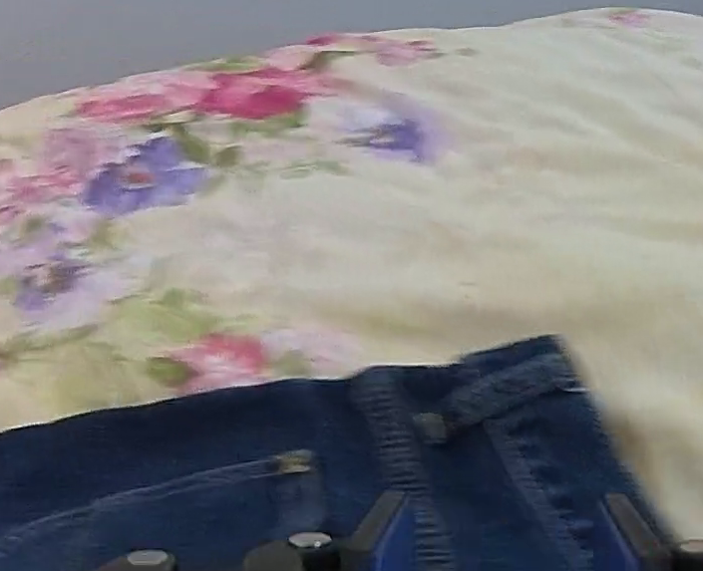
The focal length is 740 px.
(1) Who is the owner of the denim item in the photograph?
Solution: The photograph cannot show this.
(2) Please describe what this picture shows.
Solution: A dark blue denim garment lies on a cream-coloured fabric with a pink and purple floral pattern, with parts of a gripper visible at the bottom edge.
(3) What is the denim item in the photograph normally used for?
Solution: Wearing as clothing.
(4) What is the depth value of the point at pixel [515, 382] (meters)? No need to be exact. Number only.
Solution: 0.26
